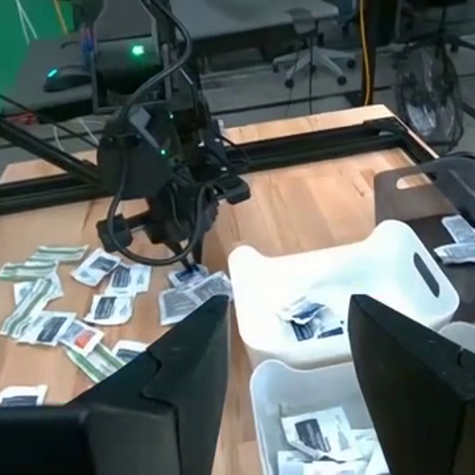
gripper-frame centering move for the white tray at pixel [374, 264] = 12.4 centimetres right, then 14.2 centimetres down
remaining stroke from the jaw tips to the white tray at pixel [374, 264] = 34.6 centimetres
